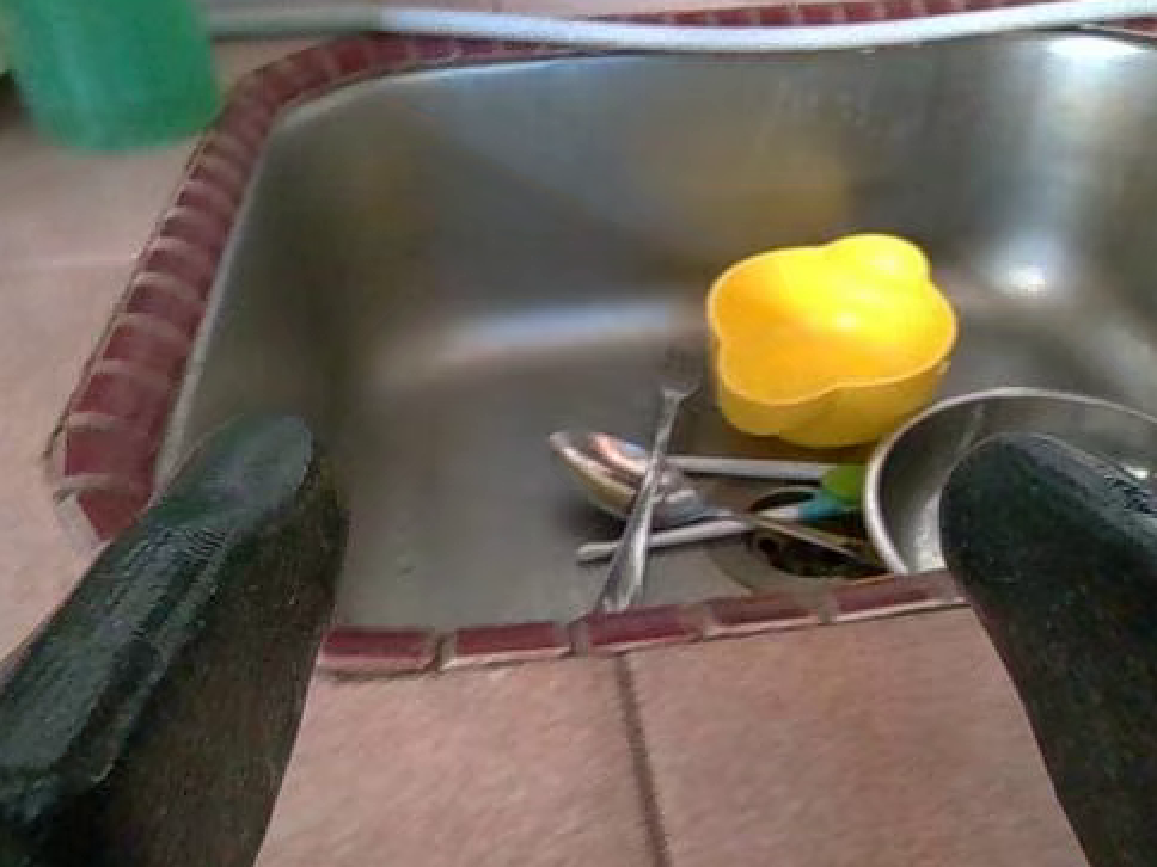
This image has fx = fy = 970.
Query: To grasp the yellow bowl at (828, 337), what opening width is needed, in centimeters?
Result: About 10.5 cm.
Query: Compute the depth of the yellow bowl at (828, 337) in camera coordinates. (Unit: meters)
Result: It's about 0.422 m away.
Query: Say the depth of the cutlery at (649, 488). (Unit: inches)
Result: Looks like 15.4 in.
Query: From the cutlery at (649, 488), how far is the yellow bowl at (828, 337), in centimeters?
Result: Approximately 10.7 cm.
